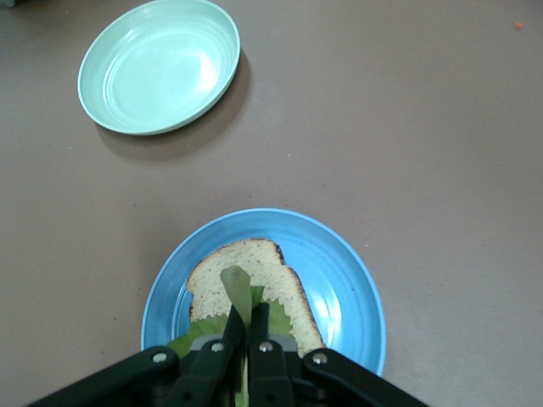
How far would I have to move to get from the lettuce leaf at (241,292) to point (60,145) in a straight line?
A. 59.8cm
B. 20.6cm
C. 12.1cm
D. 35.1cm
D
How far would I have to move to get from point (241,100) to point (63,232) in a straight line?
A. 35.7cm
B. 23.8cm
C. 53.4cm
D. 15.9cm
B
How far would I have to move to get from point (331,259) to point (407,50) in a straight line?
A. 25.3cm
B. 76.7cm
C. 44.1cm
A
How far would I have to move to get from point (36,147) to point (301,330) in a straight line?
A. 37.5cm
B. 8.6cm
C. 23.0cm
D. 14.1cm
A
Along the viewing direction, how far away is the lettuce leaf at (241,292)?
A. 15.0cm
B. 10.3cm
A
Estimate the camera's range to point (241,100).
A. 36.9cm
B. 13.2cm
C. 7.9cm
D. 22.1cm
A
